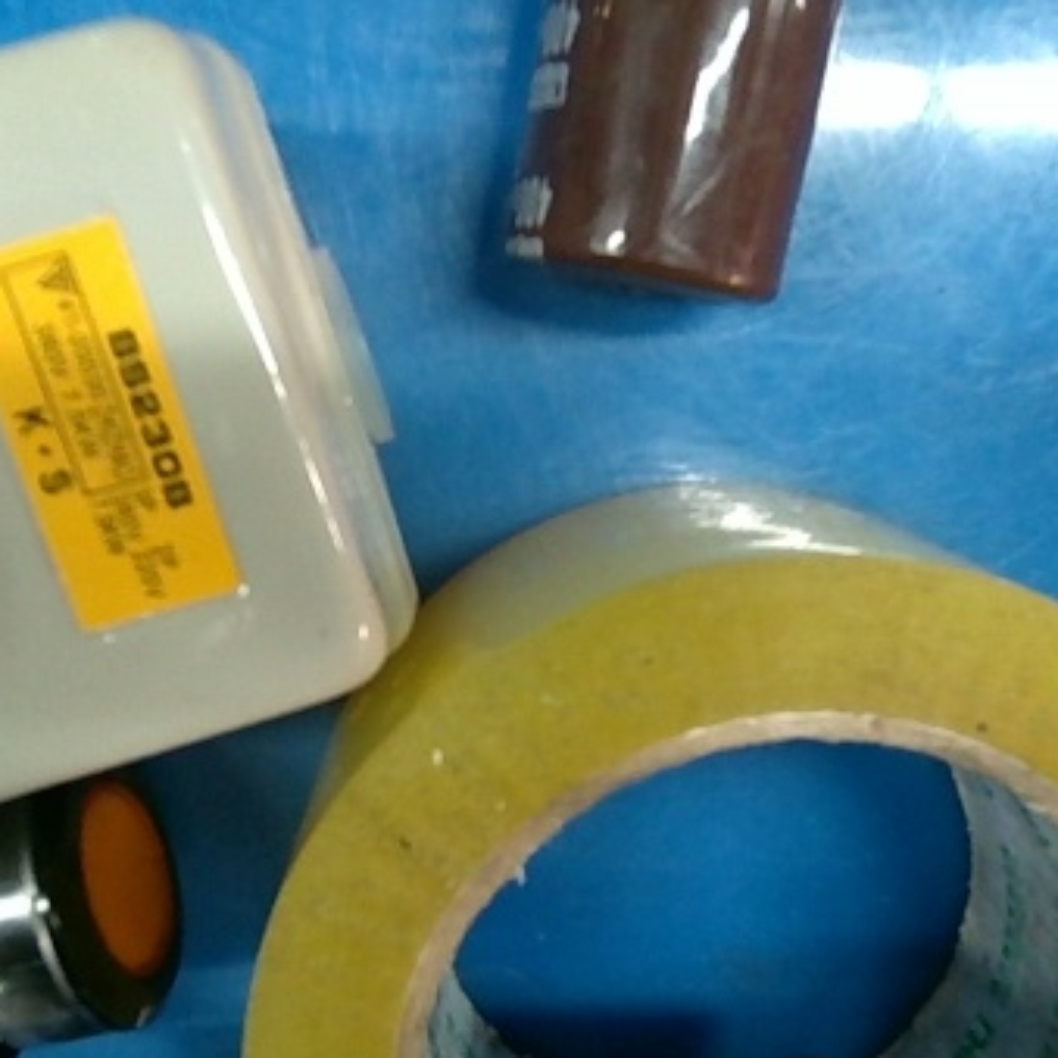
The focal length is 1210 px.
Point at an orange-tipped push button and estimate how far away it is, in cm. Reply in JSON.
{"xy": [51, 912], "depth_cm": 12.8}
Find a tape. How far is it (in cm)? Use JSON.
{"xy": [766, 825], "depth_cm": 16.5}
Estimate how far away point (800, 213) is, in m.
0.143
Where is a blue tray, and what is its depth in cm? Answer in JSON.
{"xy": [1015, 329], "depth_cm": 14.8}
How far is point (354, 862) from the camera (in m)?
0.112
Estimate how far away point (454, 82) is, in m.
0.136
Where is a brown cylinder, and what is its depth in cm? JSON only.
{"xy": [678, 107], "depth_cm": 11.5}
